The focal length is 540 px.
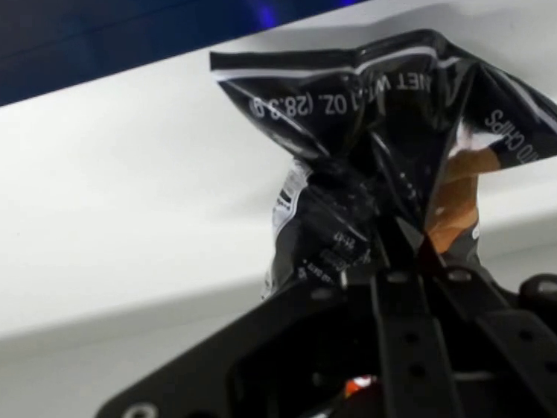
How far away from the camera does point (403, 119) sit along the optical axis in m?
0.149

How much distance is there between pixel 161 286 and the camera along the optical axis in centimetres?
38.6

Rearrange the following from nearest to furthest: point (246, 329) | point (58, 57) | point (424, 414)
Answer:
1. point (424, 414)
2. point (246, 329)
3. point (58, 57)

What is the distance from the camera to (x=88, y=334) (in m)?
0.471

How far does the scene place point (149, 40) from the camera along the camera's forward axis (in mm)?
183

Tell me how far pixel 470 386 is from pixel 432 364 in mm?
10

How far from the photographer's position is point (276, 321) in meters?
0.109

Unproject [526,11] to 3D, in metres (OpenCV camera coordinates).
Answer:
(0.083, -0.067, 0.178)

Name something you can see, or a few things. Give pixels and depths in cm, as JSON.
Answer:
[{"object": "white floor", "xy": [40, 191], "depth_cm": 24.4}, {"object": "packet", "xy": [383, 118], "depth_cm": 15.0}]

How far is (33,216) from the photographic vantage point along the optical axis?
0.264m

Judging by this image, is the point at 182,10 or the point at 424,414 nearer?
the point at 424,414

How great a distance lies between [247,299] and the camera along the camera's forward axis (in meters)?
0.447

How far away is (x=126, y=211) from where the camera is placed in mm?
273

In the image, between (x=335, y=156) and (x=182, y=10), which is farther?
(x=182, y=10)

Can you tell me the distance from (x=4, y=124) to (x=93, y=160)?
0.038 metres

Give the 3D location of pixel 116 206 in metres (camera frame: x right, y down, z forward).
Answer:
(-0.078, -0.002, 0.266)

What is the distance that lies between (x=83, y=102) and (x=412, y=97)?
0.114m
